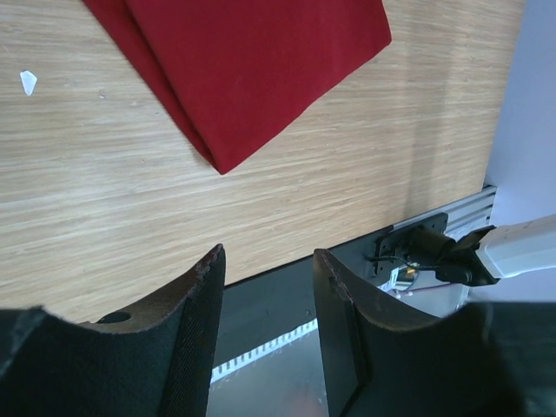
Prompt: i need the depth for the surface at (65, 191)
[mm] Number only.
Response: 270

Prompt: i need the depth for the surface at (177, 290)
[mm] Number only.
Response: 94

Prompt: i need the depth for the surface at (346, 36)
[mm] Number only.
Response: 373

Prompt: i need the depth for the surface at (436, 57)
[mm] Number only.
Response: 497

